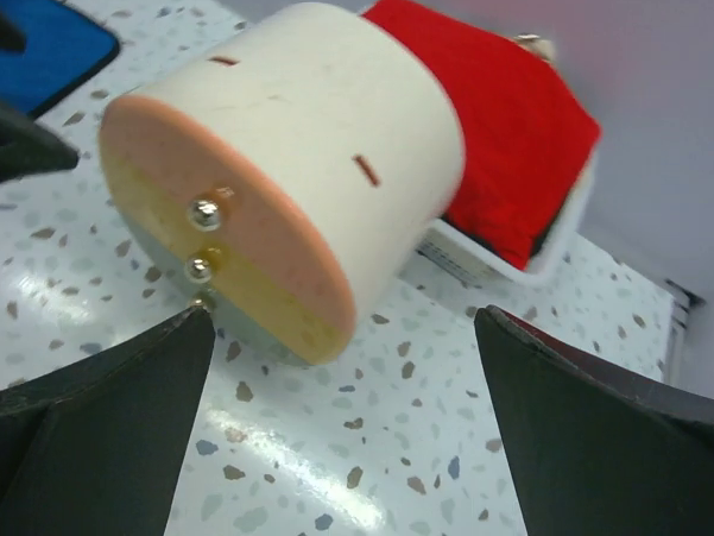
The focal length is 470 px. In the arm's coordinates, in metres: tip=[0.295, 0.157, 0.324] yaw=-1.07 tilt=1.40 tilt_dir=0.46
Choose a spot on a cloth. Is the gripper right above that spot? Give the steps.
Cloth: pixel (531, 137)
Going straight down, the gripper lands at: (255, 447)
Offset right in the image: about 0.257 m
Offset up in the image: about 0.311 m
Image right, in the arm's axes = (cos(yaw), sin(yaw)) = (cos(-1.07), sin(-1.07)) = (0.480, -0.877)
Image up, in the arm's axes = (-sin(yaw), cos(yaw)) = (0.877, 0.480)
Move = offset right * image right + offset up * image up = 0.257 * (0.480, -0.877) + 0.311 * (0.877, 0.480) = (0.396, -0.076) m
New position = tip + move = (0.295, 0.157) + (0.396, -0.076) = (0.691, 0.081) m
Length of the move = sqrt(0.396^2 + (-0.076)^2) = 0.403 m
Lined up (within 0.02 m)? 0.403 >= 0.02, so no
